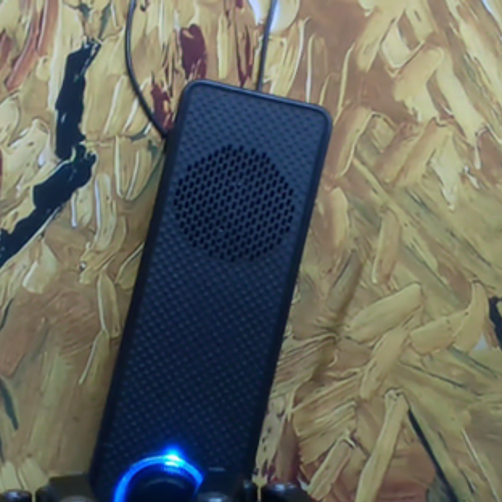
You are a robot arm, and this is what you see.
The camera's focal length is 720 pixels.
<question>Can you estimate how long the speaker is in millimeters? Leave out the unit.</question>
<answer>142</answer>
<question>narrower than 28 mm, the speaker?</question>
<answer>no</answer>
